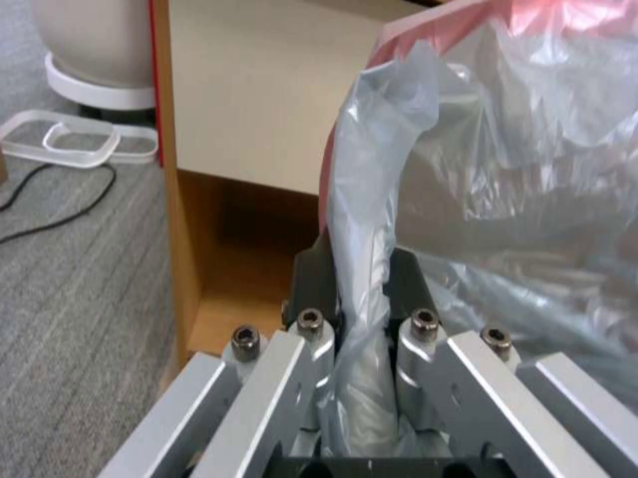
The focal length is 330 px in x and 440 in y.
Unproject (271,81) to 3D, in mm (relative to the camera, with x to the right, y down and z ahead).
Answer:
(-41, -102, 281)

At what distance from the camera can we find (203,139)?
0.993 ft

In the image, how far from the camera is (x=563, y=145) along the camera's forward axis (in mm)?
132

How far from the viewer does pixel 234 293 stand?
517 millimetres

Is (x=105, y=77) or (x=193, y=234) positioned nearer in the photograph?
(x=193, y=234)

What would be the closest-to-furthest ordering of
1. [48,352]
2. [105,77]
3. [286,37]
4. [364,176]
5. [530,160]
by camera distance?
[364,176] → [530,160] → [286,37] → [48,352] → [105,77]

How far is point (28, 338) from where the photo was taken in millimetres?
476

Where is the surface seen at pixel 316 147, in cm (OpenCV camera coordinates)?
(-0.2, -6.5, 31.1)

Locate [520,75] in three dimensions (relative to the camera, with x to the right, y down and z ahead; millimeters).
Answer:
(79, -48, 126)

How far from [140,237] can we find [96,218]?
0.101 m

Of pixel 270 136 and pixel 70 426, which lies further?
pixel 70 426

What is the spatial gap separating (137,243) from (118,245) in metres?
0.034

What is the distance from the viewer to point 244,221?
64.3cm

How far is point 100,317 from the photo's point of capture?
52.3 cm

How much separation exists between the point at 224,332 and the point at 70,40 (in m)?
0.727

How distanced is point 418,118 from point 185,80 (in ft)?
0.760

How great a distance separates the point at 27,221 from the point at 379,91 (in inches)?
30.66

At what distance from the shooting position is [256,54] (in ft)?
0.886

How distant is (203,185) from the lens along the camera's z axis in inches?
16.69

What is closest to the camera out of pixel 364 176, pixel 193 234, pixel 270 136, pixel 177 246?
pixel 364 176

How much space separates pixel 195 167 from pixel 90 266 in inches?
16.14

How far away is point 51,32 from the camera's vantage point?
0.779 meters
